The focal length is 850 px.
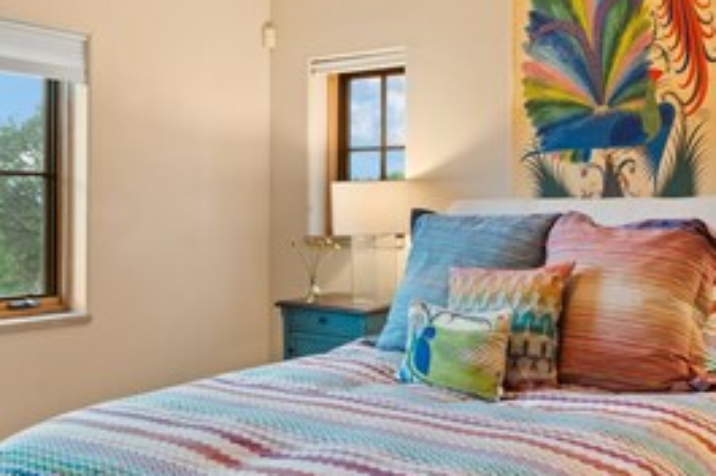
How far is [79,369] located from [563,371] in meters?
2.13

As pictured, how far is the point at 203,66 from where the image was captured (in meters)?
4.07

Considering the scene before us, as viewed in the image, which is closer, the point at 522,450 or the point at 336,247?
the point at 522,450

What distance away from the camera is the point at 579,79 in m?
3.29

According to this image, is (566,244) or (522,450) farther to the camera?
(566,244)

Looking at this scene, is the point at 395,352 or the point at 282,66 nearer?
the point at 395,352

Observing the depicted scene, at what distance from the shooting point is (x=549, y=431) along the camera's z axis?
1829 mm

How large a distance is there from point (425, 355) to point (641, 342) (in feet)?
1.95

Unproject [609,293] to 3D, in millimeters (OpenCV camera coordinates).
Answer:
(723, 157, 2382)

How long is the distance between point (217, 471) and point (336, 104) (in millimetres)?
2903

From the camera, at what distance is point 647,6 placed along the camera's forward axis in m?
3.12

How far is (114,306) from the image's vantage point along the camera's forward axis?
3.74 meters

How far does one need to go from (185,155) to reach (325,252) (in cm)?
82

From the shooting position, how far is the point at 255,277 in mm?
4360

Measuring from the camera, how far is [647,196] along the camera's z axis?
316 cm

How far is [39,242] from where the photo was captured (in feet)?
12.0

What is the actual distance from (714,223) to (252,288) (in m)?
2.32

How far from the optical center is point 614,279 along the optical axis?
2.40 metres

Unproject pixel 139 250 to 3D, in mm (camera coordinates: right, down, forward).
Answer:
(-948, 48, 3828)

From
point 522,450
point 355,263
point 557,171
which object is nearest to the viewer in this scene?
point 522,450

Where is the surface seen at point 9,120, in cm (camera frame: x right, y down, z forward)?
(-138, -48, 351)

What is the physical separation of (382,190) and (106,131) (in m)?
1.19

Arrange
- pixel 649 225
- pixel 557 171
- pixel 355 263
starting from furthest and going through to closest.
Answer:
pixel 355 263, pixel 557 171, pixel 649 225
